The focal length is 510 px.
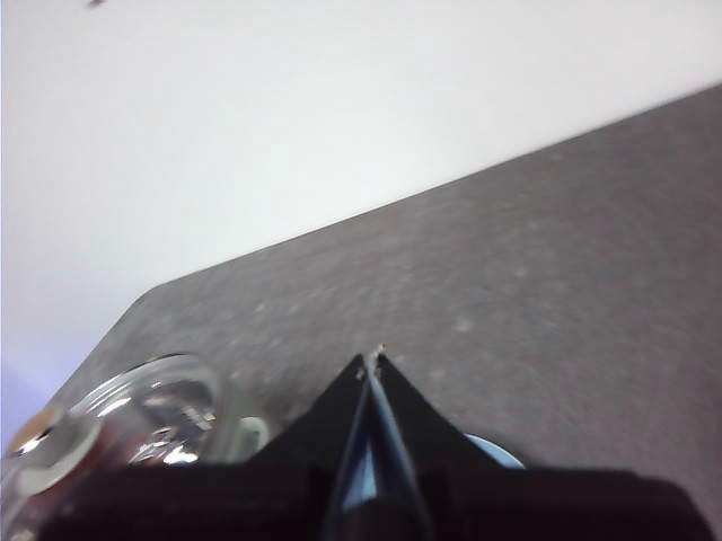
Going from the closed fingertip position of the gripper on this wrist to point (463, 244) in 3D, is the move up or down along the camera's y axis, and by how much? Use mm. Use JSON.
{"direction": "up", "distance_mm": 58}

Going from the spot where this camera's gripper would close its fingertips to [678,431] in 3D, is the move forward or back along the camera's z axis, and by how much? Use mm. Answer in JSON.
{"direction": "forward", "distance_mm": 208}

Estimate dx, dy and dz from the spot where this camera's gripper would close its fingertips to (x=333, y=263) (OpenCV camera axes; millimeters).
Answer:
(-56, -35, 642)

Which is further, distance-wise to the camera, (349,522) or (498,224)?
(498,224)

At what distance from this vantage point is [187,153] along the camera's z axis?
87.6 cm

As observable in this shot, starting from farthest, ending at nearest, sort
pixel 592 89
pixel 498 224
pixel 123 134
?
pixel 123 134
pixel 592 89
pixel 498 224

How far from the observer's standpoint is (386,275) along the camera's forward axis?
26.47 inches

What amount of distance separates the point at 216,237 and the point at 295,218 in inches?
6.99

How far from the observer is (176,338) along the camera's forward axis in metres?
0.840

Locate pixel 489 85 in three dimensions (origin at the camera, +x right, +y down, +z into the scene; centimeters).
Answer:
(16.4, -25.4, 70.3)

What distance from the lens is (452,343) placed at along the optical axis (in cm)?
51.2

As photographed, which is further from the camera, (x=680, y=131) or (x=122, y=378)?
(x=680, y=131)

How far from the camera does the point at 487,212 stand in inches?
26.38

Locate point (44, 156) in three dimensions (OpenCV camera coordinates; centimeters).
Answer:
(-59.6, -20.7, 93.5)

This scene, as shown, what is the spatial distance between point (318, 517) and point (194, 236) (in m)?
0.989

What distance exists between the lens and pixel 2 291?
3.930ft

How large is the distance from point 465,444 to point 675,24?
710mm

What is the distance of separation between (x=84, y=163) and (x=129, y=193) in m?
0.090

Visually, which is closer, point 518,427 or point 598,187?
point 518,427

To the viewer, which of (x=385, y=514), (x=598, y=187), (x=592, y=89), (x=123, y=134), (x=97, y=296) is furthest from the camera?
(x=97, y=296)

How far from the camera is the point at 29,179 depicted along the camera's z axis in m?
0.975

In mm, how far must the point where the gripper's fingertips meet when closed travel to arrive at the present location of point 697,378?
330

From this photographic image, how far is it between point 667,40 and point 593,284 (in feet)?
1.190

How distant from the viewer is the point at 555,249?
54.4 cm

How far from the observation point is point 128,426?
0.483m

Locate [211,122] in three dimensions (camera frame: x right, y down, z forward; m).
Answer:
(-0.258, -0.239, 0.830)

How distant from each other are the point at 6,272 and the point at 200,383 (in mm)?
976
